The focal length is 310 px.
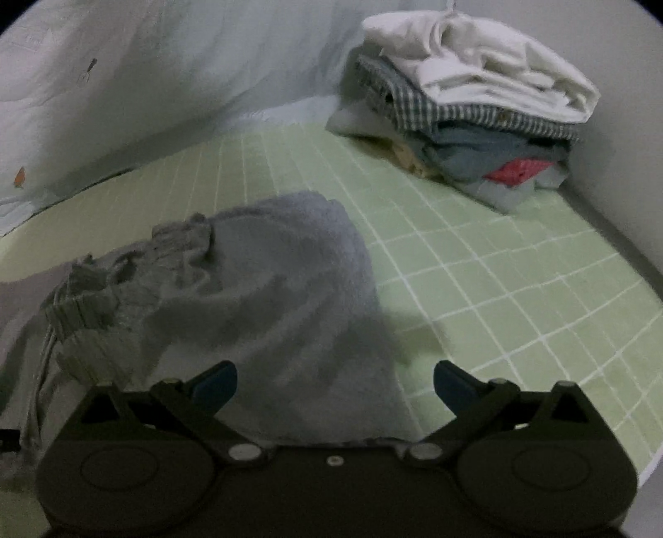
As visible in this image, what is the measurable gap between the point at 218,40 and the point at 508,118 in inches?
18.78

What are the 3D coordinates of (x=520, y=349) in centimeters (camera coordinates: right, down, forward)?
(13.1, 4.7, 19.1)

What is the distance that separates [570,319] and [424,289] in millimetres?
134

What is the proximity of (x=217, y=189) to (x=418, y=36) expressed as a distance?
31.0 cm

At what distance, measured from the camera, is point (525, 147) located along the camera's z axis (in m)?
0.294

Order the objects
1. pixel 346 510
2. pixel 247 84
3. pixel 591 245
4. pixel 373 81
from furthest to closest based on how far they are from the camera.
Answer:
pixel 247 84 > pixel 373 81 > pixel 591 245 > pixel 346 510

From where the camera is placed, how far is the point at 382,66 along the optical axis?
30.2cm

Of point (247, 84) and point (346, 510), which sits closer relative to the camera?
point (346, 510)

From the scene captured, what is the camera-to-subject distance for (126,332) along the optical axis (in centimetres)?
17.8

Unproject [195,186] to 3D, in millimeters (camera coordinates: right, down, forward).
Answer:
(-203, -140, 384)

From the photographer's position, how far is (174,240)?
0.247 metres

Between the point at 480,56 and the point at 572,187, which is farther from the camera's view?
the point at 572,187

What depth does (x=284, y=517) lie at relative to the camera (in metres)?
0.038

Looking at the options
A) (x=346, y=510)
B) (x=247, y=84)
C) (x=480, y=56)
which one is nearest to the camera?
(x=346, y=510)

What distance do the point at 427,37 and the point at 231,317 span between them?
1.053ft

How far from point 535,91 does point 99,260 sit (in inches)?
20.63

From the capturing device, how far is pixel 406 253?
0.263 m

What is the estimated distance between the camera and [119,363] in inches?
6.36

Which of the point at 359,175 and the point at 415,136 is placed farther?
the point at 359,175

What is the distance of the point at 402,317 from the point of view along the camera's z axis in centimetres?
21.7

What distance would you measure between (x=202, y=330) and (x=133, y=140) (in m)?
0.509

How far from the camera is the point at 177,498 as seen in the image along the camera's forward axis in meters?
0.037

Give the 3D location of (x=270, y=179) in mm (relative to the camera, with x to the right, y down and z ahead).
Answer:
(-90, -138, 377)
